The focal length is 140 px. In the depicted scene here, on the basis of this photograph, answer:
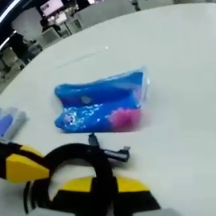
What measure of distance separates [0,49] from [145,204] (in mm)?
6335

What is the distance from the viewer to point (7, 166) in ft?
0.35

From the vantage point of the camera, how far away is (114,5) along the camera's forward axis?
3.311 ft

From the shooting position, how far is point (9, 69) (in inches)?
176.95

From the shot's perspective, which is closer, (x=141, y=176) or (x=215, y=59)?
(x=141, y=176)

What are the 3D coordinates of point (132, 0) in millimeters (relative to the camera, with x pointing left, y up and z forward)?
(-485, 2061, 2135)

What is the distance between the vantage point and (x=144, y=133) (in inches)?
5.79

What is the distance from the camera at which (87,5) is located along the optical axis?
2.09 metres

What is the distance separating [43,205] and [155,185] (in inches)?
4.72

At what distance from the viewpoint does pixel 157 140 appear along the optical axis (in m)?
0.14

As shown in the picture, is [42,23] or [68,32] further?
[68,32]

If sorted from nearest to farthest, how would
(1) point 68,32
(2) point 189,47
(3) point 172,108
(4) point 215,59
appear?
(3) point 172,108 < (4) point 215,59 < (2) point 189,47 < (1) point 68,32

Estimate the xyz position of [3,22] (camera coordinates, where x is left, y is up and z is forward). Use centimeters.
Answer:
(403.8, 344.2, 366.1)

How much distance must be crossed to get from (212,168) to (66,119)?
0.19m

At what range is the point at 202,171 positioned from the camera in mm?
94

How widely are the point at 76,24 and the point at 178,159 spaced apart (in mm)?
5940

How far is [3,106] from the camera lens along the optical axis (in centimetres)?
47.3
